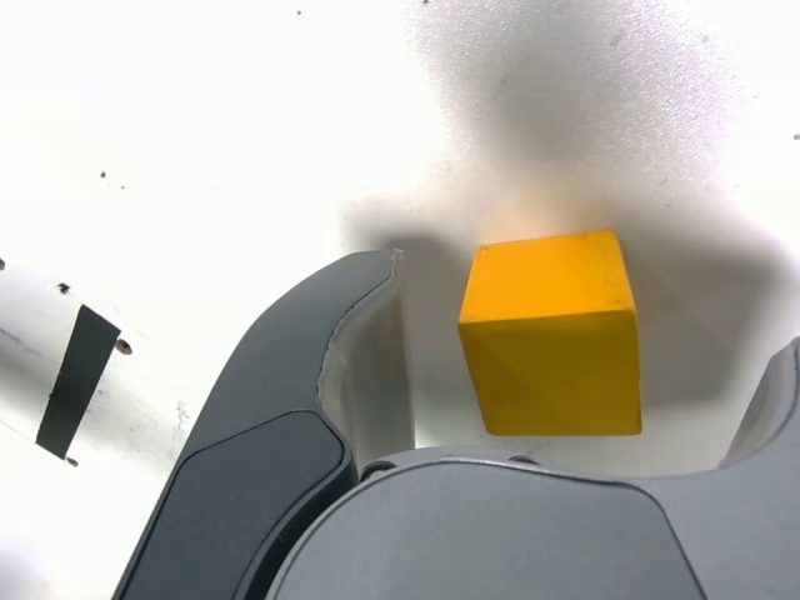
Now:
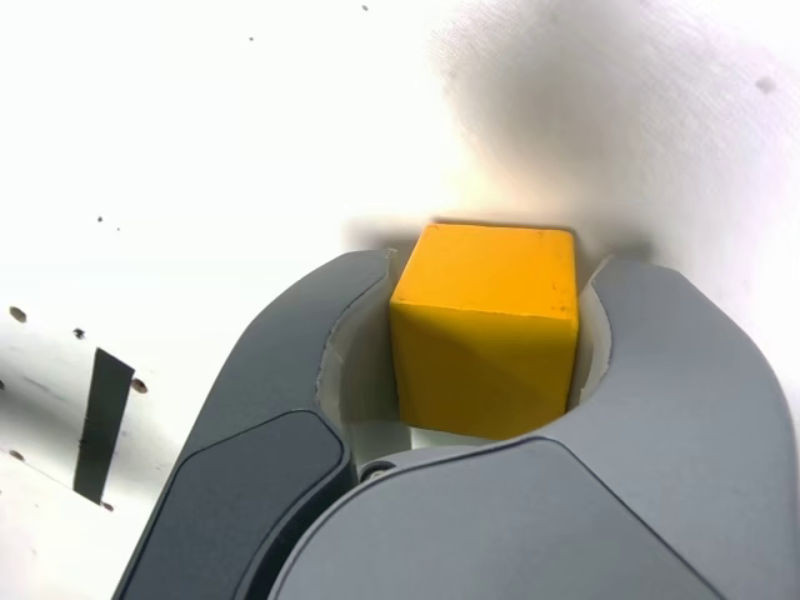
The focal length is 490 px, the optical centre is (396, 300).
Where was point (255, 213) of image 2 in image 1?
[275, 188]
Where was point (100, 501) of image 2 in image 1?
[64, 456]
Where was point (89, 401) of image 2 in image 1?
[65, 357]
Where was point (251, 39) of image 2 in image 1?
[298, 11]
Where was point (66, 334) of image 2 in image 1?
[49, 287]
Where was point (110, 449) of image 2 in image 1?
[83, 406]
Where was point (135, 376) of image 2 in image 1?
[120, 337]
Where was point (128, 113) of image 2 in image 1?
[149, 68]
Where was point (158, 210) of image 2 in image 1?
[169, 173]
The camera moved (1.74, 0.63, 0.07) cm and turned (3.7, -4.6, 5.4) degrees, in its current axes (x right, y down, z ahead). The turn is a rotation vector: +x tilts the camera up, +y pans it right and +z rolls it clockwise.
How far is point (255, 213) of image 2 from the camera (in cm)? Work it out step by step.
Match in image 1: (275, 188)
Lens distortion: small
Without the rotation = (275, 188) rotated by (-3.7, 4.6, -5.4) degrees = (309, 232)
Parallax in x = 309 - 255 = 54 px
Pixels from centre = 309 - 396 = -87 px
Depth = (focal length · move right - pixels from centre · move ahead) / parallax = (490 · 1.74 - (-87) · 0.07) / 54 = (852.6 - (-6.09)) / 54 = 858.69 / 54 = 15.9 cm
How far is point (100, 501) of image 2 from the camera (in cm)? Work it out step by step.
Match in image 1: (64, 456)
Lens distortion: small
Without the rotation = (64, 456) rotated by (-3.7, 4.6, -5.4) degrees = (128, 511)
Parallax in x = 128 - 100 = 28 px
Pixels from centre = 128 - 396 = -268 px
Depth = (focal length · move right - pixels from centre · move ahead) / parallax = (490 · 1.74 - (-268) · 0.07) / 28 = (852.6 - (-18.76)) / 28 = 871.36 / 28 = 31.1 cm
